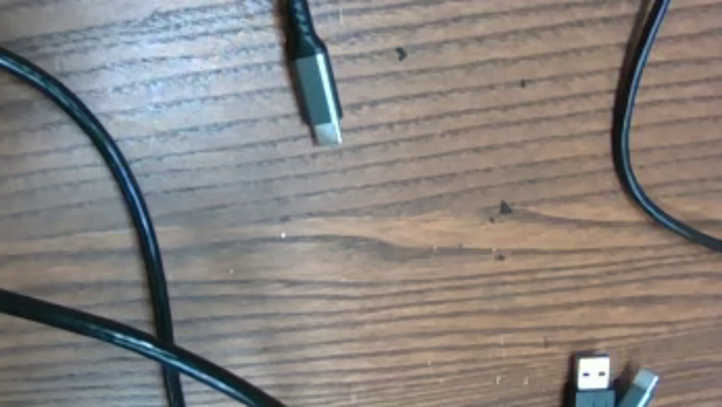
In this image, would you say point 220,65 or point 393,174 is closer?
point 220,65

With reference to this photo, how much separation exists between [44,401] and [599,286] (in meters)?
0.20

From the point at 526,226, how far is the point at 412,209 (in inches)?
1.86

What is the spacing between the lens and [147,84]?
0.19 meters

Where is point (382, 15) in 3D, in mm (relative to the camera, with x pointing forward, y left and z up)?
(213, -6, 57)

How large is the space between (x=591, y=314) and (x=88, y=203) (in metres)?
0.19

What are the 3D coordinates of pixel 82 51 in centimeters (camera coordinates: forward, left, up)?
(17.7, 7.5, 4.1)

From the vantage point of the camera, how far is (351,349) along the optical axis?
0.749 ft

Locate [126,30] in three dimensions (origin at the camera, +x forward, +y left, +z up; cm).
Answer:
(18.1, 6.4, 4.7)

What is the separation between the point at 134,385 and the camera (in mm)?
198

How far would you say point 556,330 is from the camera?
26.4cm

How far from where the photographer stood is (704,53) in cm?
27.0

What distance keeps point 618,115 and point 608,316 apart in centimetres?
7.7

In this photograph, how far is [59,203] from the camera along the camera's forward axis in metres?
0.18

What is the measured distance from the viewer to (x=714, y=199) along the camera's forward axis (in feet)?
0.94

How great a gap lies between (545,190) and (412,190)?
53mm

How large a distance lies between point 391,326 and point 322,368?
28 millimetres

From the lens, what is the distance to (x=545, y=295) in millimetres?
259

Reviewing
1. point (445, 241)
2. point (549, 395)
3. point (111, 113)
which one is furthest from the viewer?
point (549, 395)

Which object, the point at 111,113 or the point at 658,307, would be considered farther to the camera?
the point at 658,307

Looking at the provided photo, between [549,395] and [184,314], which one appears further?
[549,395]

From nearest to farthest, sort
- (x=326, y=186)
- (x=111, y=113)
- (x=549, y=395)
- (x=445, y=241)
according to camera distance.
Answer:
(x=111, y=113) → (x=326, y=186) → (x=445, y=241) → (x=549, y=395)

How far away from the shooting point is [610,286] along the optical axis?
0.27m
